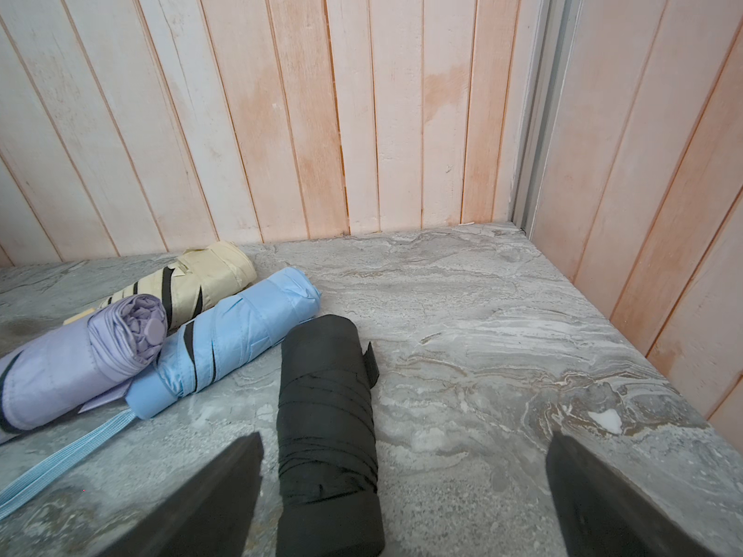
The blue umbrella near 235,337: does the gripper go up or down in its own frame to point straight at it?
down
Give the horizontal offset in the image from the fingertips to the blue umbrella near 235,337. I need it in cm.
left 14.2 centimetres
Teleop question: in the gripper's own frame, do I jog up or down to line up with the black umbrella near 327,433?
down
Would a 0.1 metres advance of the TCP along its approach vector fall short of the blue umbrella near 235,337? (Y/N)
Y
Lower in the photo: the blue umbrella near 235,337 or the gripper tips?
the gripper tips
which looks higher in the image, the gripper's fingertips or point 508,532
the gripper's fingertips
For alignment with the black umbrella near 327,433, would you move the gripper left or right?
left
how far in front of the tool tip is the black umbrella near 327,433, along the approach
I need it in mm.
roughly 68 millimetres
